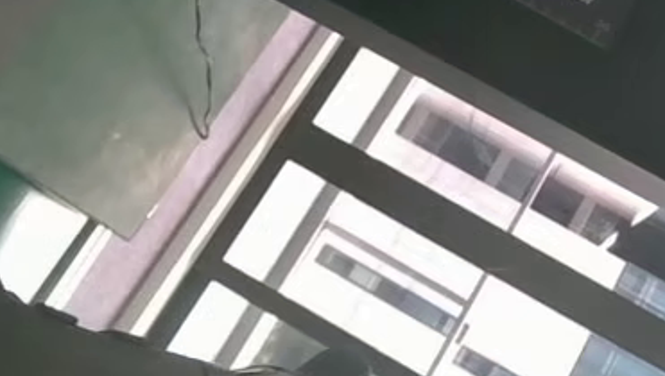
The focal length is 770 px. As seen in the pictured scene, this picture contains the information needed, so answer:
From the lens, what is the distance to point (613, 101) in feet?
1.237

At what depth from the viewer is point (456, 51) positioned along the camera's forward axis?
392 millimetres

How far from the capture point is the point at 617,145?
371mm

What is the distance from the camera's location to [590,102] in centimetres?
37.8

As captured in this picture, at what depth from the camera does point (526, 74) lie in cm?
38.5

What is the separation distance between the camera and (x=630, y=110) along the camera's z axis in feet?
1.231

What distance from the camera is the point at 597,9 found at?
0.390m
